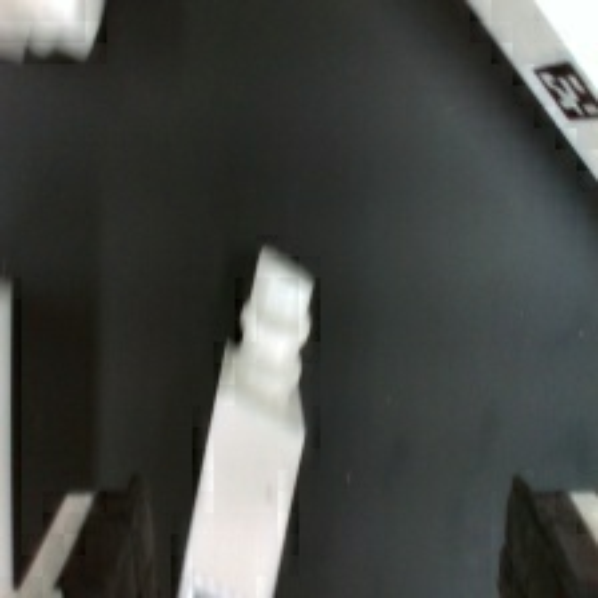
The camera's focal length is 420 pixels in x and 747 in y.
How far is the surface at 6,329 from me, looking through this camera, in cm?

15.4 cm.

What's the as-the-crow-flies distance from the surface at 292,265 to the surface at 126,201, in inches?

2.5 in.

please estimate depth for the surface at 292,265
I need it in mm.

165 mm.

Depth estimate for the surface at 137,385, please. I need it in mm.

164 mm.

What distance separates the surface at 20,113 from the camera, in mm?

149 mm.

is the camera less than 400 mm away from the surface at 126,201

Yes.

